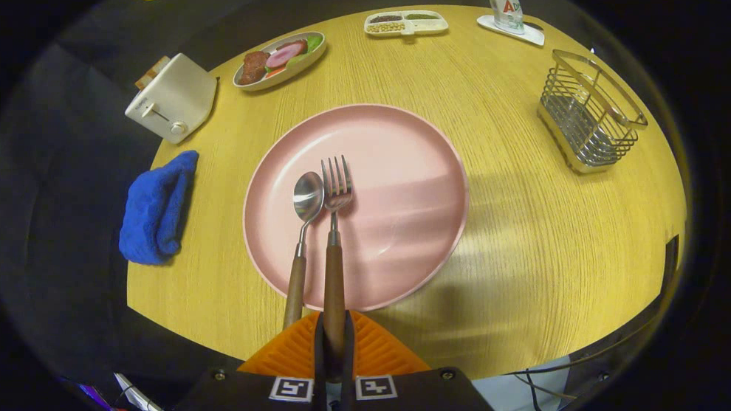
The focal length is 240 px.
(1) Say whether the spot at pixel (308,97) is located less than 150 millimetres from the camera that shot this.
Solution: no
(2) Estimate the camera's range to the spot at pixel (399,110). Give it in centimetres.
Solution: 19.4 centimetres
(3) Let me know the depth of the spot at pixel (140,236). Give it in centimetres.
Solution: 21.6 centimetres
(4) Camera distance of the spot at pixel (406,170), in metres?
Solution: 0.206 metres
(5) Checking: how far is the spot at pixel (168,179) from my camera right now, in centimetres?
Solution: 24.0 centimetres
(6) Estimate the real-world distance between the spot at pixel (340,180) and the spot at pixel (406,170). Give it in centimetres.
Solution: 5.8 centimetres
